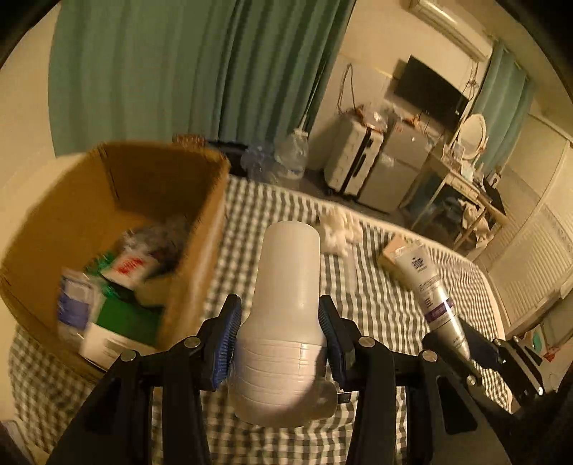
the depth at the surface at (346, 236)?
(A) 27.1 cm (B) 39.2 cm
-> (B) 39.2 cm
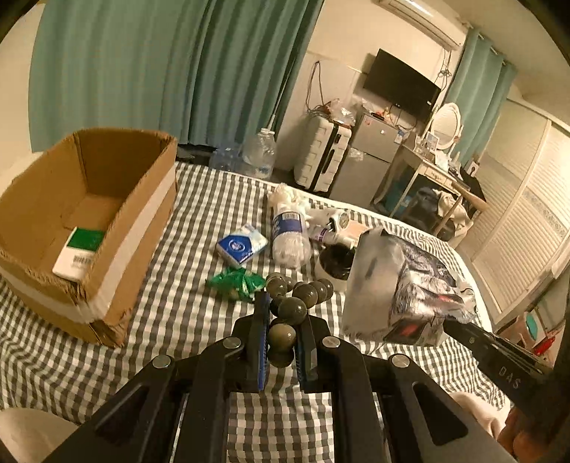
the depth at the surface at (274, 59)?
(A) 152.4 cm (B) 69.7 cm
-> (A) 152.4 cm
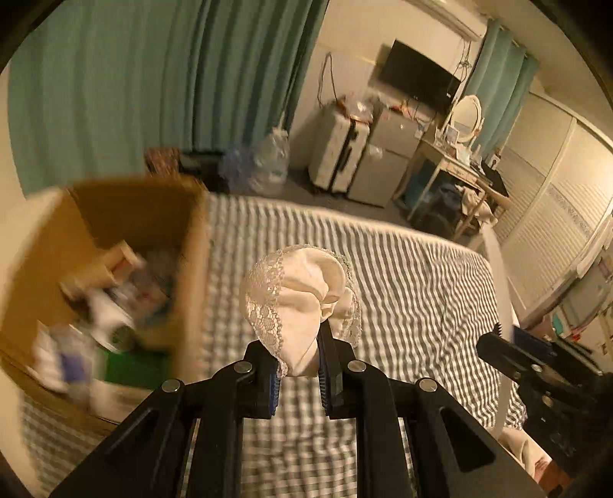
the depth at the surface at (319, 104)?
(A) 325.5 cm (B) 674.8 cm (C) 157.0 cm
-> (C) 157.0 cm
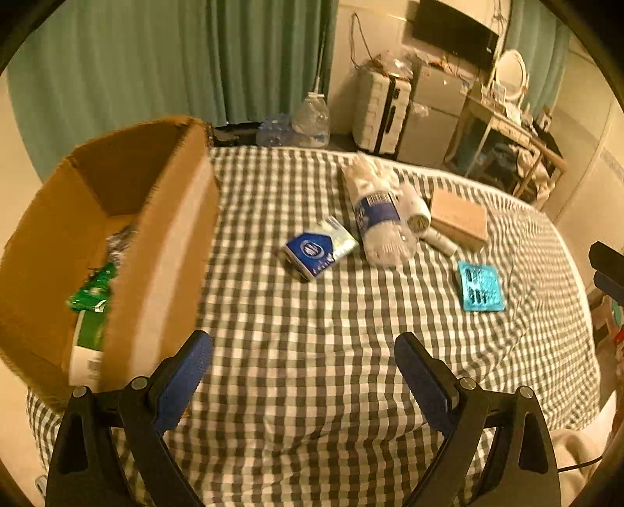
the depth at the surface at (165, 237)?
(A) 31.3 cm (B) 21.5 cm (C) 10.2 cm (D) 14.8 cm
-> (D) 14.8 cm
